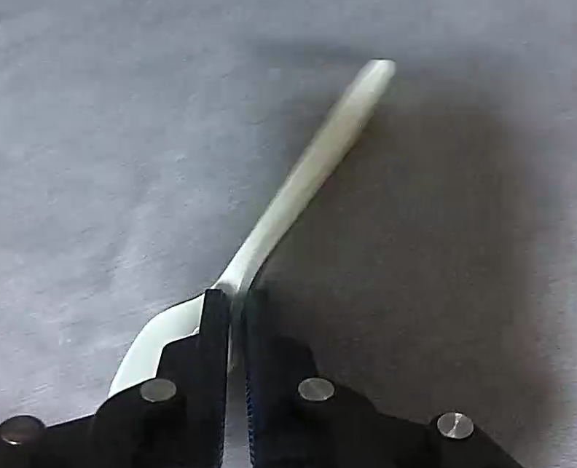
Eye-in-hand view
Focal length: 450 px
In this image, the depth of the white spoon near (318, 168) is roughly 138 millimetres.
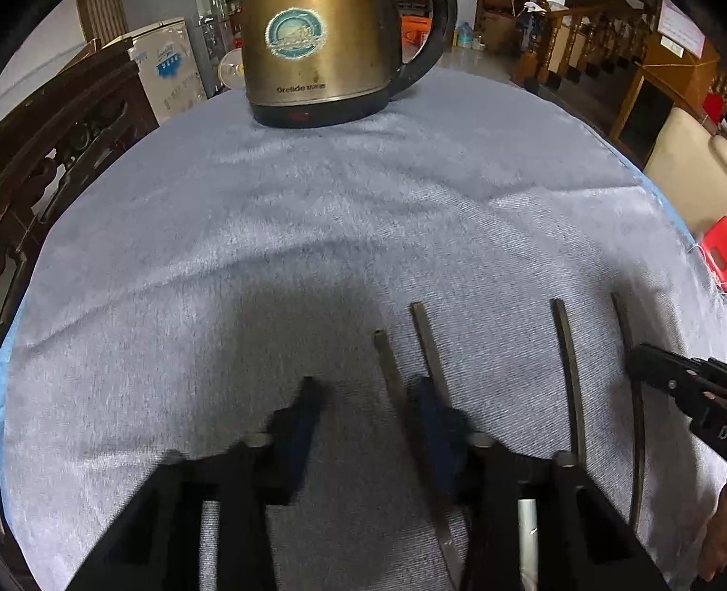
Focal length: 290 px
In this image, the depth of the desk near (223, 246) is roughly 166 millimetres.
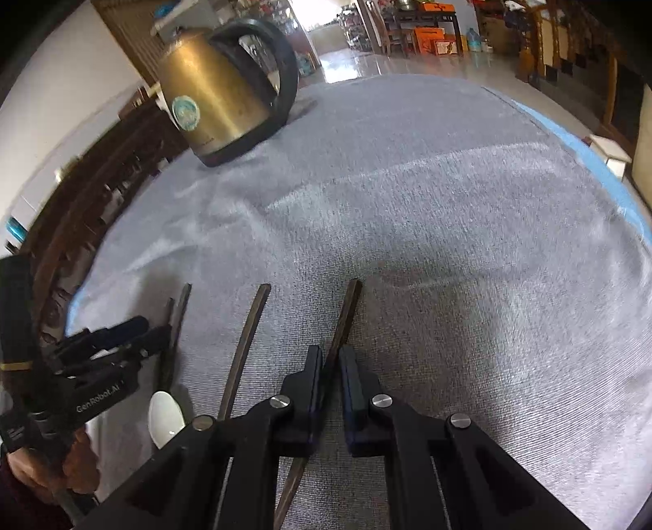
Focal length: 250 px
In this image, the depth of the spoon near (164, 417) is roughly 118 millimetres.
